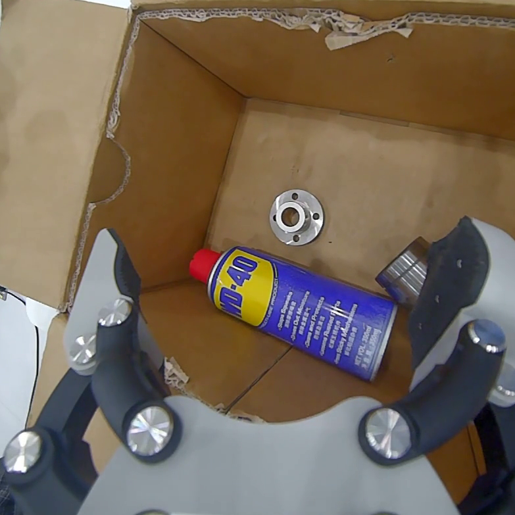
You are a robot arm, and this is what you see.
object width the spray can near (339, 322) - 6.2 cm
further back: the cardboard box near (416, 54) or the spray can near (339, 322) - The spray can
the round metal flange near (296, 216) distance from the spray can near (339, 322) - 12.0 cm
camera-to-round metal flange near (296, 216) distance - 32.5 cm
